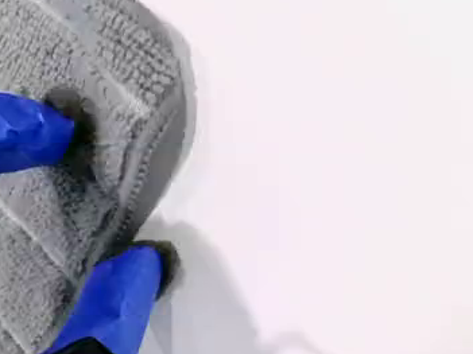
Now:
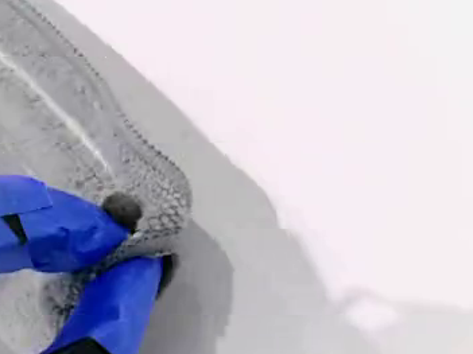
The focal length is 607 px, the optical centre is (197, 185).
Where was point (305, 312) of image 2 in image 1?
[194, 301]
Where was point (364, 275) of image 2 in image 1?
[259, 259]
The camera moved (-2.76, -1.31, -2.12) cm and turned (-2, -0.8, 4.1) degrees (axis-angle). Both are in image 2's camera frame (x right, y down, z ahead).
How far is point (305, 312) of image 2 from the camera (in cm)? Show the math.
In image 1: (194, 301)
Lens distortion: small
Without the rotation = (194, 301) rotated by (2, 0.8, -4.1) degrees = (210, 279)
Disparity in x = 210 - 305 = -95 px
Pixels from centre = 210 - 197 = 13 px
Depth = (focal length · move right - pixels from centre · move ahead) / disparity = (607 · (-2.76) - 13 · (-2.12)) / (-95) = (-1675.32 - (-27.56)) / (-95) = -1647.76 / (-95) = 17.3 cm
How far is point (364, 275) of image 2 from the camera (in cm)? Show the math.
In image 1: (259, 259)
Lens distortion: small
Without the rotation = (259, 259) rotated by (2, 0.8, -4.1) degrees = (272, 233)
Disparity in x = 272 - 364 = -92 px
Pixels from centre = 272 - 197 = 75 px
Depth = (focal length · move right - pixels from centre · move ahead) / disparity = (607 · (-2.76) - 75 · (-2.12)) / (-92) = (-1675.32 - (-159)) / (-92) = -1516.32 / (-92) = 16.5 cm
